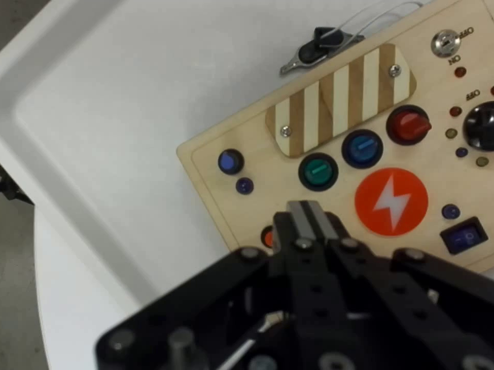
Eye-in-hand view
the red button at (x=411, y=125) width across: 0.018 m
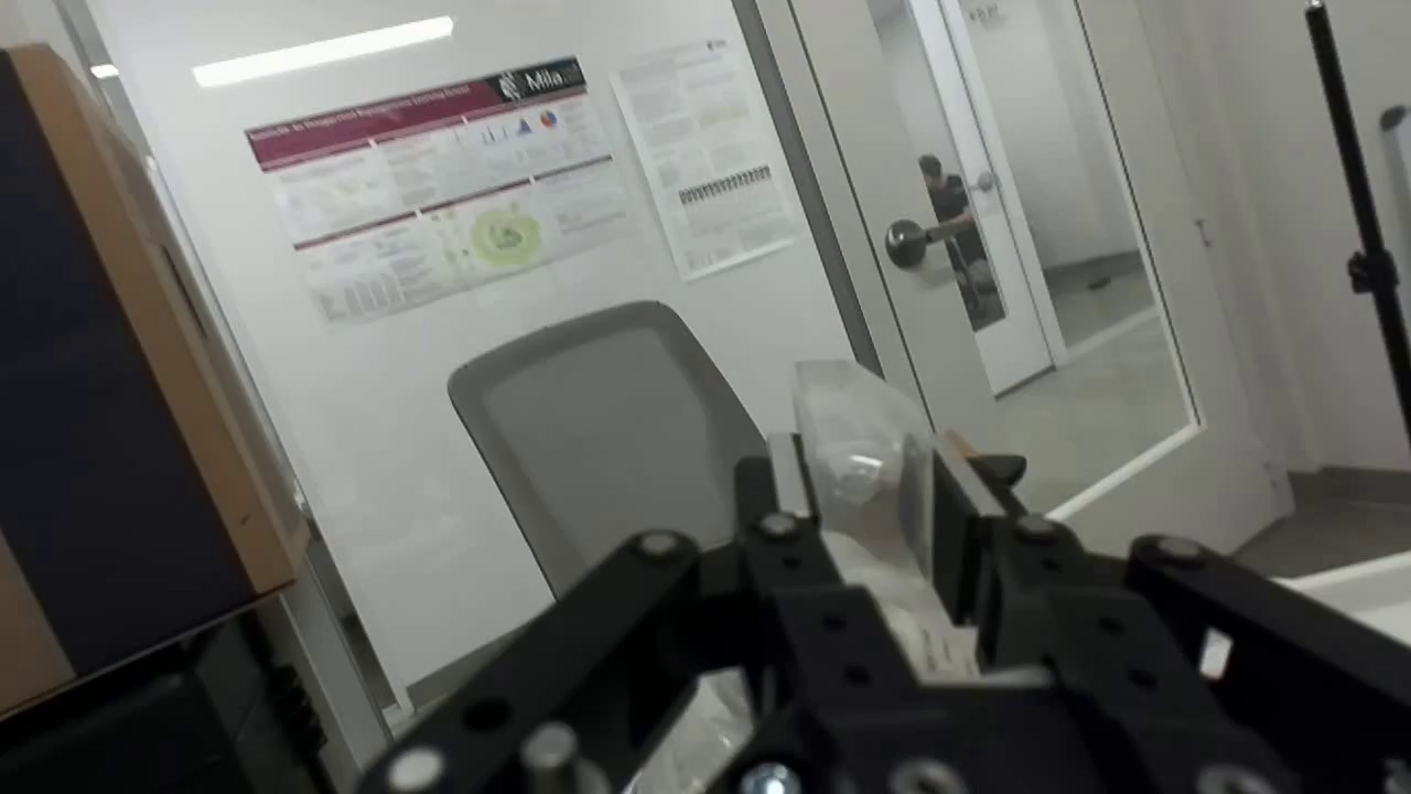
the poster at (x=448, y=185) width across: 0.464 m
